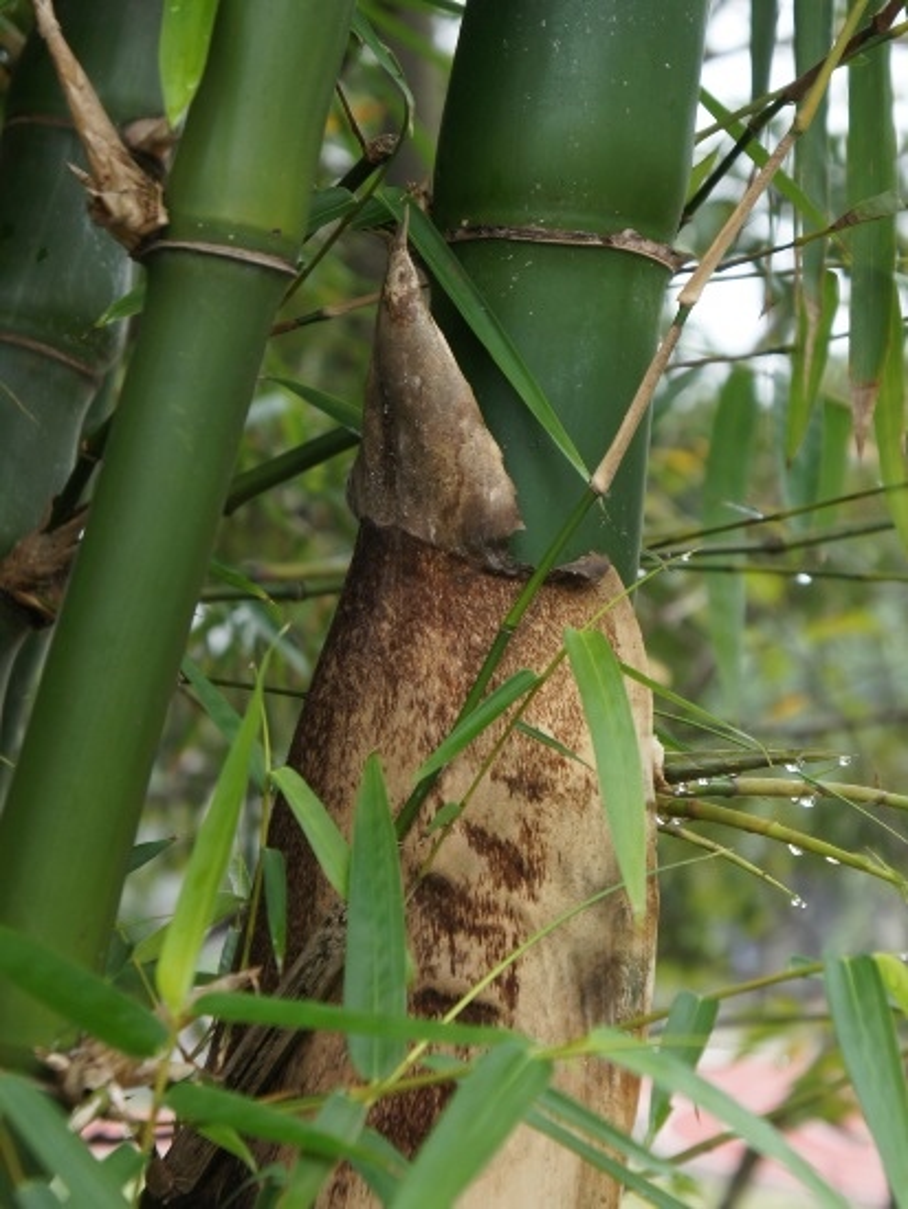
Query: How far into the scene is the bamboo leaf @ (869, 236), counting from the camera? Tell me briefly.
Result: The camera sees the bamboo leaf @ (869, 236) at a depth of 113 cm.
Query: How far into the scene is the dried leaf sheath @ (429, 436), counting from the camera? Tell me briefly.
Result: The camera sees the dried leaf sheath @ (429, 436) at a depth of 101 cm.
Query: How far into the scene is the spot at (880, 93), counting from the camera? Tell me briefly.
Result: The camera sees the spot at (880, 93) at a depth of 114 cm.
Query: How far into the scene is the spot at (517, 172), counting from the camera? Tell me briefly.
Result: The camera sees the spot at (517, 172) at a depth of 102 cm.
